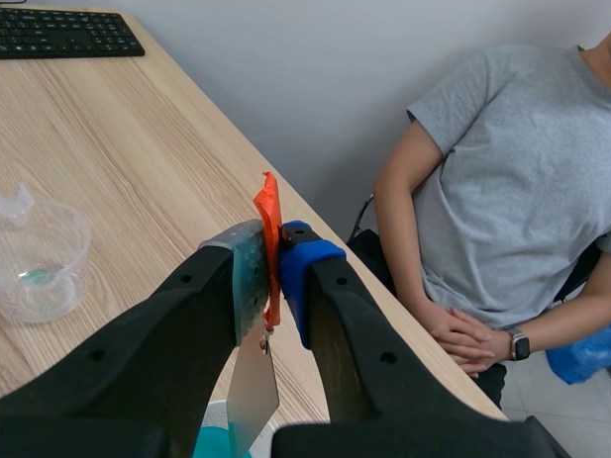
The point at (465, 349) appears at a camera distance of 26 inches.
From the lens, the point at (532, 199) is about 28 inches away.
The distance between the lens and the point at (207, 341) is 4 inches.
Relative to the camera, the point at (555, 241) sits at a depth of 28 inches.
